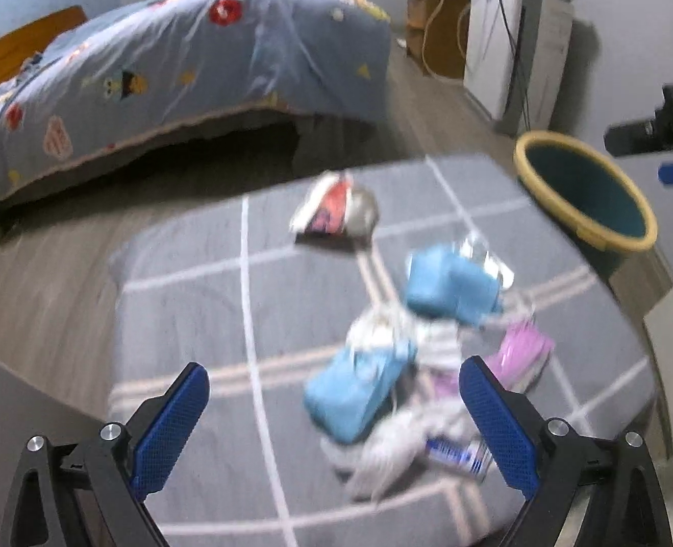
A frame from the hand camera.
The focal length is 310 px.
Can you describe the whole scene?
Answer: A gripper with two blue-padded fingers is held over a surface covered in grey cloth with pale lines, where crumpled blue, white and purple items are lying. Behind it are a wooden-looking floor, a bed with a patterned blue cover, and a white appliance-like object against the wall. A dark green bin with a yellow rim stands at the right.
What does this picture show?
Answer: A two-fingered gripper with blue pads reaches over a grey checked cloth surface scattered with crumpled items, in a room with a bed.
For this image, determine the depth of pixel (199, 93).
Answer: about 23.0 inches
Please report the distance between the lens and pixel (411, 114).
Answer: about 39.6 inches
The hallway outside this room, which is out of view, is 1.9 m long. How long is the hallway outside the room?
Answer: 1.9 m
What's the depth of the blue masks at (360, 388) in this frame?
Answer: about 7.9 inches
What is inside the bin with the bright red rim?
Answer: The bin's rim is yellow, not red, and no contents can be seen in it.
